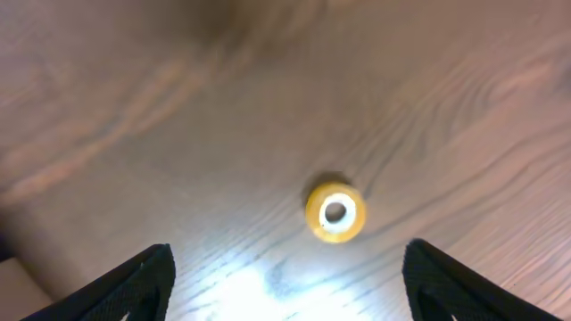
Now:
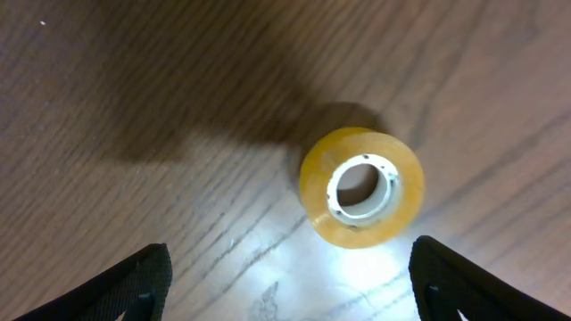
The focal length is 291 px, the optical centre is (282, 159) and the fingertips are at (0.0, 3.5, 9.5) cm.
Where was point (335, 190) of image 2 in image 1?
[323, 213]
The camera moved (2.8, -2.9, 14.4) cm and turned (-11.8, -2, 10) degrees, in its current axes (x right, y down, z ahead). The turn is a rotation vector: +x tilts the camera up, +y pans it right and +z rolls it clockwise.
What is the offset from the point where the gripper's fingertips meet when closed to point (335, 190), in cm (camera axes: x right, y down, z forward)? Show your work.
Match in image 1: (323, 213)
Lens distortion: small
Corrected for the turn = (323, 213) rotated by (11.8, 2, -10) degrees = (336, 144)
Shift in y = 144 - 190 = -46 px
Pixels from centre = 144 - 159 = -15 px
Depth = (focal length · move down - pixels from centre · move ahead) / shift = (291 · (-2.9) - (-15) · 14.4) / (-46) = (-843.9 - (-216)) / (-46) = -627.9 / (-46) = 13.7 cm
Right of the camera = (x - centre x) · depth / focal length = (335 - 282) · 13.7 / 291 = 2.5 cm
Down from the camera = (y - centre y) · depth / focal length = (190 - 159) · 13.7 / 291 = 1.5 cm
Offset = (right, down, depth) - fingertips = (2.5, 1.5, 13.7) - (0.0, 3.5, 9.5) = (2.5, -2.0, 4.2) cm
Is that point where the fingertips would close? no
